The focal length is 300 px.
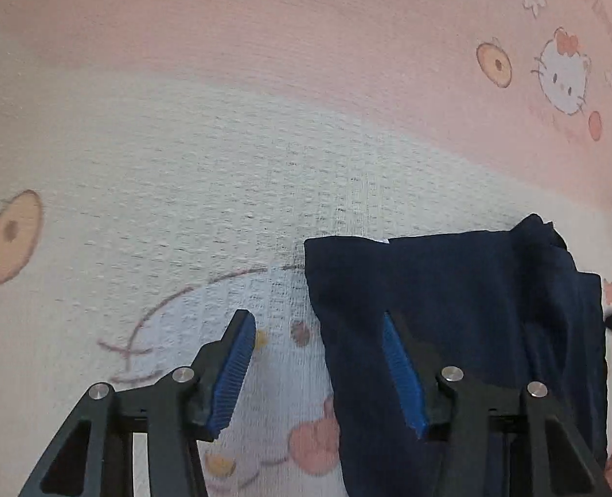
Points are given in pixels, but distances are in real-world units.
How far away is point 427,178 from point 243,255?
119 mm

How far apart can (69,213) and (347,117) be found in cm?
16.5

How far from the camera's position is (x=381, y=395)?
4.90 inches

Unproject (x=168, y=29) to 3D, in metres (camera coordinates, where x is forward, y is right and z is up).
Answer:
(0.158, -0.102, 0.157)

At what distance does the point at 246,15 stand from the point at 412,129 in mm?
153

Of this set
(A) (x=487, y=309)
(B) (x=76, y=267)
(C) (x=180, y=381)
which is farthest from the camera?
(A) (x=487, y=309)

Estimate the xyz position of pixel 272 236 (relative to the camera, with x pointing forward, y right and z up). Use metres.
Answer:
(0.139, -0.016, 0.006)

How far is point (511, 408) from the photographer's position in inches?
2.35

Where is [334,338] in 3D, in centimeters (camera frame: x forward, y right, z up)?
(13.8, 1.4, -4.3)

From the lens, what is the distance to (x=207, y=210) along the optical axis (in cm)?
13.5

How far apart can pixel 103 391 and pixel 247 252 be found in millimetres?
86

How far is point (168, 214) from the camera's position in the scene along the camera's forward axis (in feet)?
0.424

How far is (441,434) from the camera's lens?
6.0 cm

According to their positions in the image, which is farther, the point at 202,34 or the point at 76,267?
the point at 202,34

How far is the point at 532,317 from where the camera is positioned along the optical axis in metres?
0.157

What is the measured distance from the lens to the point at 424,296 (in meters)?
0.153

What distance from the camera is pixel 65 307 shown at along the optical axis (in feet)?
0.341

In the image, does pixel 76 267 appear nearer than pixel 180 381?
No

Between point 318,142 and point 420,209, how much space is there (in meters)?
0.070

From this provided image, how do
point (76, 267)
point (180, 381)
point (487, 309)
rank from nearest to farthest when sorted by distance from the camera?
point (180, 381) → point (76, 267) → point (487, 309)

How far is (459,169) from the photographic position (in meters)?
0.181

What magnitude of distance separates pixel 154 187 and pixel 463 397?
14.9 cm

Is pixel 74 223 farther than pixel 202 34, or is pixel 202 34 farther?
pixel 202 34
